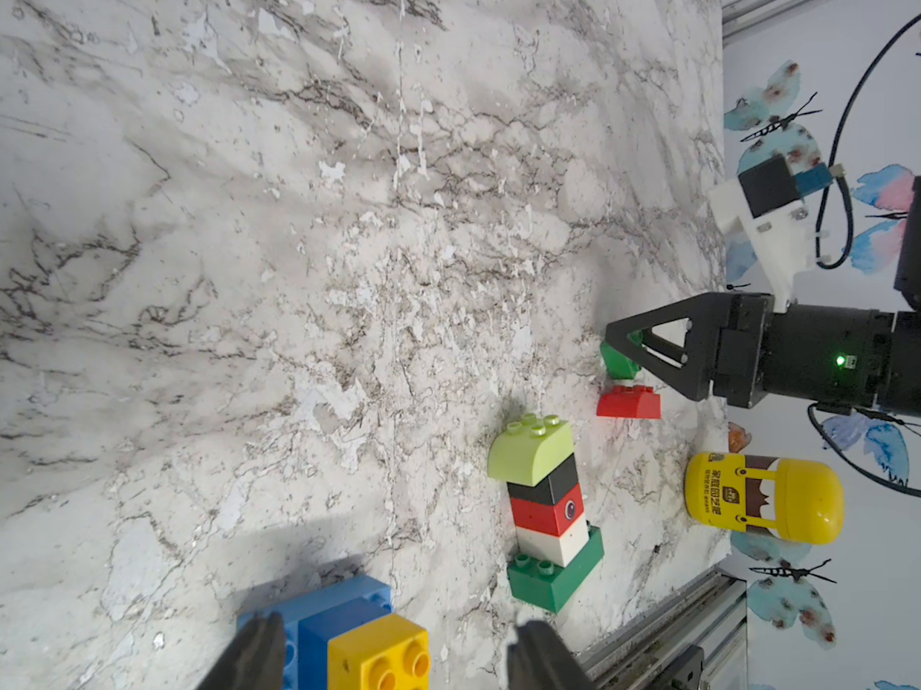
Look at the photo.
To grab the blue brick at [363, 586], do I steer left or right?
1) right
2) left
2
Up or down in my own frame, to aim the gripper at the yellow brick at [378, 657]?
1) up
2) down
2
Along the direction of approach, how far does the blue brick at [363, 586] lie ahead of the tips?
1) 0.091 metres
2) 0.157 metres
1
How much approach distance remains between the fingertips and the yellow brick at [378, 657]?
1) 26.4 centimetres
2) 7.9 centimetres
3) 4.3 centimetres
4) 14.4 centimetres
3
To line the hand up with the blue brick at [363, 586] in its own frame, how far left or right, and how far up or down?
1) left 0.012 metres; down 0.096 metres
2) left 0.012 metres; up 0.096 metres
1
